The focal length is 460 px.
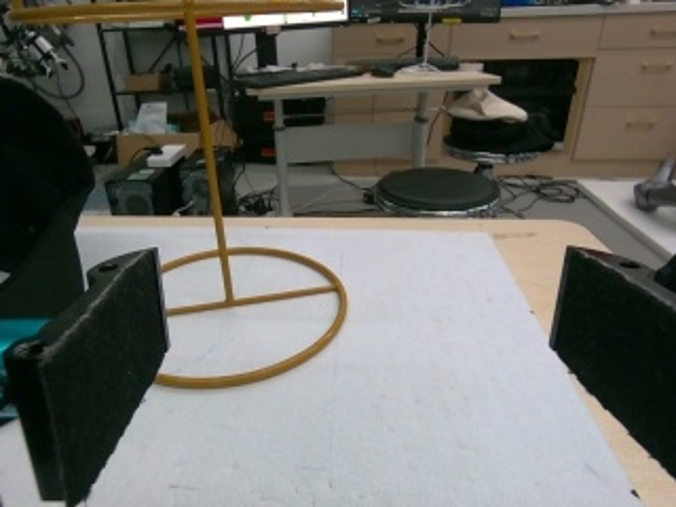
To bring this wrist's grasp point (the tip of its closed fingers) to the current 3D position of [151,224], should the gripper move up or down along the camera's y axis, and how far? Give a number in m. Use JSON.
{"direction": "up", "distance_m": 0.034}

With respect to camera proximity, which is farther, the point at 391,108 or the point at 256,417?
the point at 391,108

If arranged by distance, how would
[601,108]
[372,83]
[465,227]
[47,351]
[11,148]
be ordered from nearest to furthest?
[47,351], [11,148], [465,227], [372,83], [601,108]

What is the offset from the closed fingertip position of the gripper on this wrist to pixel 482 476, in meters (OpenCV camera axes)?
(0.057, 0.085, 0.079)

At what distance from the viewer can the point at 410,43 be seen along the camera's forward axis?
2.331m

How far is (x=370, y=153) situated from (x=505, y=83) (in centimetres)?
100.6

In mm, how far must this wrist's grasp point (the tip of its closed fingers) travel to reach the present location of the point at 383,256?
258

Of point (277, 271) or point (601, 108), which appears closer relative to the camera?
point (277, 271)

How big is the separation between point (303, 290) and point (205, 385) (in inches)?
4.09

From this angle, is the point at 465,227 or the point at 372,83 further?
the point at 372,83

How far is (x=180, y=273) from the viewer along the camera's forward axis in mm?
343

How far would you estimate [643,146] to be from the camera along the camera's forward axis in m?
2.476

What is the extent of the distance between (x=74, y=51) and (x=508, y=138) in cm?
282.5

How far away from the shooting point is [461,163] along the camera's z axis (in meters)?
2.495

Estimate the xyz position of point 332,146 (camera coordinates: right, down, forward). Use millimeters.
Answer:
(-25, -447, 1928)

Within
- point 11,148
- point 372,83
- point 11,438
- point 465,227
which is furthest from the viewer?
point 372,83

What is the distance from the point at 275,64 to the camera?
174.4cm

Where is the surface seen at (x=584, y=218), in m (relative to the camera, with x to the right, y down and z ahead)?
(1.091, -0.155, 2.102)

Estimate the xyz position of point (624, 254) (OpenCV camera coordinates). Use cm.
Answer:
(108.3, 0.4, 179.9)

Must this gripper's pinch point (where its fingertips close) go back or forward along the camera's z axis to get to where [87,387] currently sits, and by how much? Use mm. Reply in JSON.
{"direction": "back", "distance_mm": 43}

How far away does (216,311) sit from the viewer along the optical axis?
11.85 inches

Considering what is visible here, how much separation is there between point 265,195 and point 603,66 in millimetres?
1800

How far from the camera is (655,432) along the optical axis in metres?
0.081

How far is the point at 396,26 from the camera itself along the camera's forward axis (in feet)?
7.565

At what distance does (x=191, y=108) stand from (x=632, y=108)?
2511 mm

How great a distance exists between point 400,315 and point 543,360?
0.084 meters

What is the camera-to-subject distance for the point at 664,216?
2.028 m
